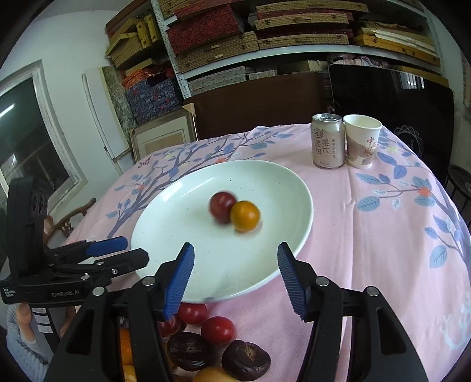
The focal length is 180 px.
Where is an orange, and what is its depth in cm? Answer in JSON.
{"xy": [244, 212], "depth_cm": 21.2}
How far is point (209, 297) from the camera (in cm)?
14.0
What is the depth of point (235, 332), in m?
0.14
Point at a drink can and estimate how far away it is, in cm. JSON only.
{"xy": [327, 129], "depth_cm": 25.3}
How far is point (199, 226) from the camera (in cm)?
26.0
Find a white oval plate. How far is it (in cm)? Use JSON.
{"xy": [232, 263], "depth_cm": 19.7}
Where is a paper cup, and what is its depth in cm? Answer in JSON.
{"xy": [362, 129], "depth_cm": 21.7}
